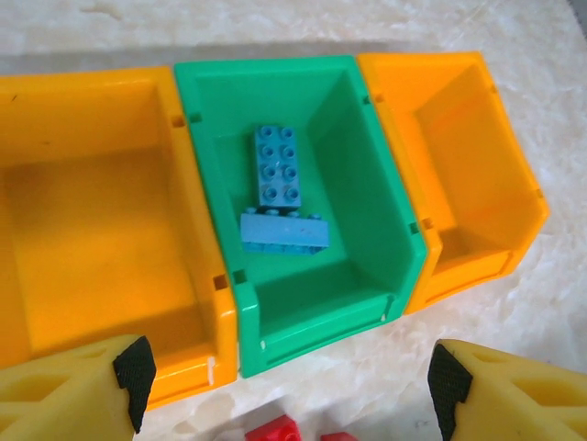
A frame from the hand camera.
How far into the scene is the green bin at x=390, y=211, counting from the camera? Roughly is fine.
9 inches
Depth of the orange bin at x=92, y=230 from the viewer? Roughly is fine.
9 inches
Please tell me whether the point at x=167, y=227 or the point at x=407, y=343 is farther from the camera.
the point at x=407, y=343
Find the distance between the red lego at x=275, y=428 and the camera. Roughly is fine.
9 inches
